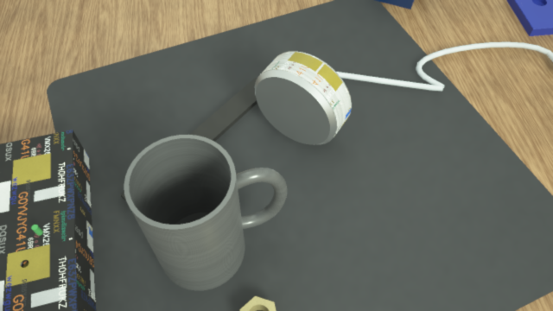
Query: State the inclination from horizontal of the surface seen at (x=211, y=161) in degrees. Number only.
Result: 90
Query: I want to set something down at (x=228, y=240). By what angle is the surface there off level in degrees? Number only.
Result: 90
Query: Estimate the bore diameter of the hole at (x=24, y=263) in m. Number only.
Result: 0.006
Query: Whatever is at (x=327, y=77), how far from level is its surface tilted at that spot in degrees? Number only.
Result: 28
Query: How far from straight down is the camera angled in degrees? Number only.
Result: 35
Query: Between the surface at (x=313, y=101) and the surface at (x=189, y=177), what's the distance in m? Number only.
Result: 0.117
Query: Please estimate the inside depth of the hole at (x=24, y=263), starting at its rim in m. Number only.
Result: 0.005
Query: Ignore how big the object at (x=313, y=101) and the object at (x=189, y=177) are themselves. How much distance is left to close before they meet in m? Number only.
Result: 0.076
